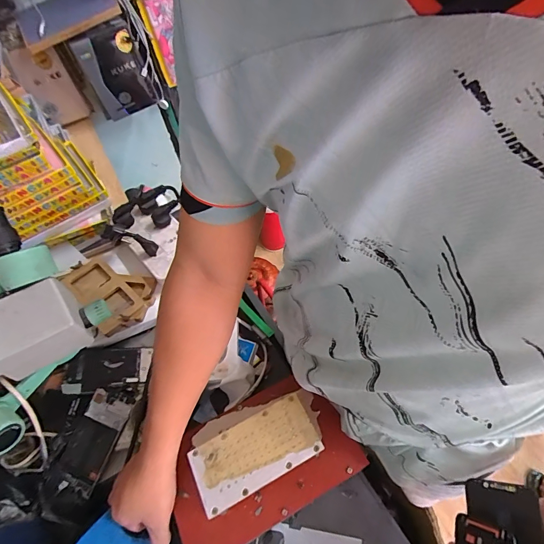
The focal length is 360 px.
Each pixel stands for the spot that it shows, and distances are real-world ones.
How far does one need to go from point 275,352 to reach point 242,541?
11.22 inches

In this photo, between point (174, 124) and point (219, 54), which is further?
point (174, 124)

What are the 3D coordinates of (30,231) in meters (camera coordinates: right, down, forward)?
(-0.450, -0.078, 0.708)

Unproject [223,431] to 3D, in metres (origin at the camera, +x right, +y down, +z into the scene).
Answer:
(-0.064, 0.212, 0.494)

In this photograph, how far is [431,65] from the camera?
15.8 cm

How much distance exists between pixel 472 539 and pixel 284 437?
0.744 feet

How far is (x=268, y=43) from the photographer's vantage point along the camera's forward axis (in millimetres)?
209

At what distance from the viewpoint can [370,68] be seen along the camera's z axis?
174 millimetres

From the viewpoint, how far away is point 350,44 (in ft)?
0.575

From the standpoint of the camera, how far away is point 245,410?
50.6cm

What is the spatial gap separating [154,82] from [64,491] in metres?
0.966

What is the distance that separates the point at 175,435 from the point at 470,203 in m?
0.437

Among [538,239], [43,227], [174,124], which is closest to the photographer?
[538,239]

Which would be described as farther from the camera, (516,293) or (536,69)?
(516,293)

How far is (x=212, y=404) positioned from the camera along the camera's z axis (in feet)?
2.060

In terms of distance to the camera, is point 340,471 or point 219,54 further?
point 340,471

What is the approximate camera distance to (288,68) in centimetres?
20.4

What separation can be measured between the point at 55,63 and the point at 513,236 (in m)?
1.110

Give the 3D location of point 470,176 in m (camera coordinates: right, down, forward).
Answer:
(0.098, -0.047, 0.172)

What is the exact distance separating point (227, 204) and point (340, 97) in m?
0.164

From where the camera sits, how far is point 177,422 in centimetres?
46.8

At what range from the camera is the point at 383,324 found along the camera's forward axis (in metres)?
0.278

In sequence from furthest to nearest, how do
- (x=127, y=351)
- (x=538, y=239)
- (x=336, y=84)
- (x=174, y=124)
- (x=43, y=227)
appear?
1. (x=174, y=124)
2. (x=43, y=227)
3. (x=127, y=351)
4. (x=336, y=84)
5. (x=538, y=239)
